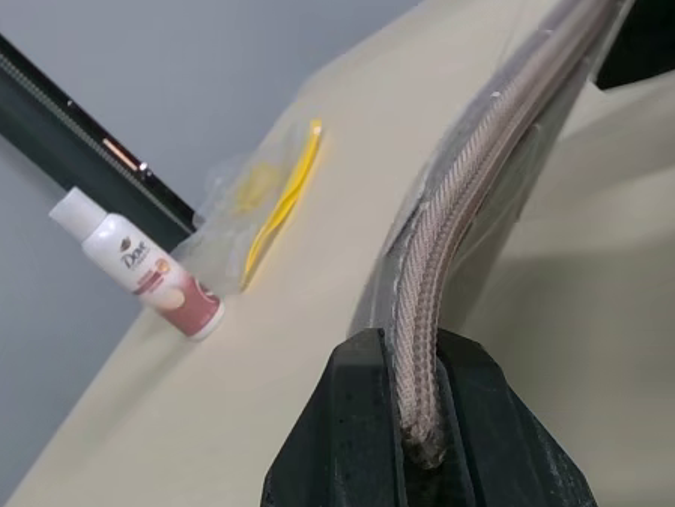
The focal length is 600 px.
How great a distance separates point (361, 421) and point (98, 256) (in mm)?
416

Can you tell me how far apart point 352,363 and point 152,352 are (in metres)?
0.493

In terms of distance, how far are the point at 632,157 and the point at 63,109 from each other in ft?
2.765

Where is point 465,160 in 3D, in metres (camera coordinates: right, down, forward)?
(0.020, -0.014, 0.093)

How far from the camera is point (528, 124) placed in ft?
0.336

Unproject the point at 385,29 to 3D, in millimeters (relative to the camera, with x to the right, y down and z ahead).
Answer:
(63, -292, 797)

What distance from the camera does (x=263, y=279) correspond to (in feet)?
1.564

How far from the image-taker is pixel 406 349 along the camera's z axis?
0.076 m

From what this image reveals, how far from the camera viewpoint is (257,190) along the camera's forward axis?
61.8 cm

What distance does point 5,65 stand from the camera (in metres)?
0.850

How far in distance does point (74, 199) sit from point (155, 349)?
0.159 meters

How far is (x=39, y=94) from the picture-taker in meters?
0.875

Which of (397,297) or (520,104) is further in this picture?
(520,104)

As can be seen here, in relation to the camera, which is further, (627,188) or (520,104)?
(627,188)

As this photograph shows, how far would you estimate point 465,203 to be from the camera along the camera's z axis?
0.293 feet

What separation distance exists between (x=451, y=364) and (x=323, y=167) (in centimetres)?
50.6

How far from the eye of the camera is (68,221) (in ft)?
1.438

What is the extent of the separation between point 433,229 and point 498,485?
37 mm

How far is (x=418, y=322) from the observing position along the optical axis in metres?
0.078

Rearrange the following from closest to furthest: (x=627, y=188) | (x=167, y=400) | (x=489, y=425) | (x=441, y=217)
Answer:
(x=489, y=425) < (x=441, y=217) < (x=627, y=188) < (x=167, y=400)

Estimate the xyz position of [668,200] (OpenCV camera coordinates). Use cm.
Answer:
(12.7, -2.0, 22.7)

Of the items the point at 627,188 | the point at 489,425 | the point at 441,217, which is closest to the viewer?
the point at 489,425

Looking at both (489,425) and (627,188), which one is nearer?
(489,425)
